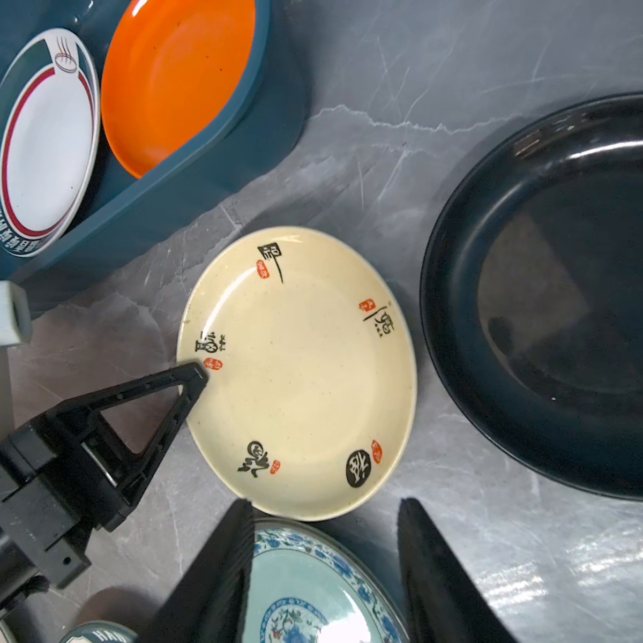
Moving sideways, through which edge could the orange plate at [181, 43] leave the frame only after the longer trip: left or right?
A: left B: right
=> B: right
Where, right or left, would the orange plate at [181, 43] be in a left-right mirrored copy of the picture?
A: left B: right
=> B: right
